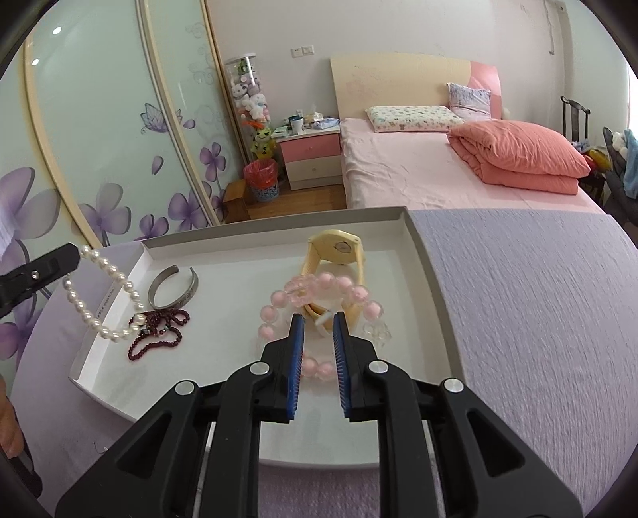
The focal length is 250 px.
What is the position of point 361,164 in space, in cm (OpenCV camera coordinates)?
(20.4, -44.8, 110.1)

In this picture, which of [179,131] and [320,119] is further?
[320,119]

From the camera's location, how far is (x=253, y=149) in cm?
183.3

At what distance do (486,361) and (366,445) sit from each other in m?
0.101

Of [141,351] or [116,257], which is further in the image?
[116,257]

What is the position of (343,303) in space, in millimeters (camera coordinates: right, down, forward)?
(17, 29, 162)

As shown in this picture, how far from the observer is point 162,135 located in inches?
39.94

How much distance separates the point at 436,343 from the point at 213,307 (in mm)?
189

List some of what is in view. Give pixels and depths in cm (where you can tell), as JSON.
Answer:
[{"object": "pearl bracelet", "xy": [103, 303]}, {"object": "pink beads", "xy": [278, 298], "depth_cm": 17.4}]

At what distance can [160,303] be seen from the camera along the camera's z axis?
0.224 m

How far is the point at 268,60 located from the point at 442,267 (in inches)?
82.69

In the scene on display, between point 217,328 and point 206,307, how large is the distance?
30 mm

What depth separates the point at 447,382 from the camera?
0.214 ft

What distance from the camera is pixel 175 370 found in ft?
0.543

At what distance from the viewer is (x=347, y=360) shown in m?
0.083

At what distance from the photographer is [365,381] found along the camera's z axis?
7.3 cm

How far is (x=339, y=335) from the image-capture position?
101 millimetres

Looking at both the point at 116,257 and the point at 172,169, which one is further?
the point at 172,169
